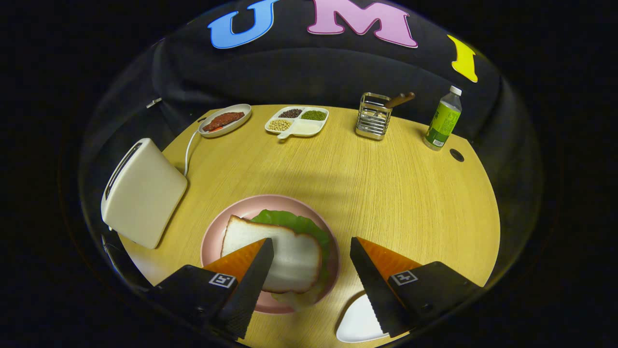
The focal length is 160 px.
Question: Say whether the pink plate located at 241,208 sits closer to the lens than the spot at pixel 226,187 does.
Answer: yep

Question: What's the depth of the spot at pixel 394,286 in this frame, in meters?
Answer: Close to 0.058 meters.

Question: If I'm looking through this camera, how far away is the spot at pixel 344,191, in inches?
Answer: Estimated at 10.5 inches.

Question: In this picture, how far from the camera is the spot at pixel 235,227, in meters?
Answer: 0.201 meters or so.

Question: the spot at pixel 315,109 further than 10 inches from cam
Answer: yep

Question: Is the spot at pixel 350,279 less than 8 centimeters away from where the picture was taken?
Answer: nope

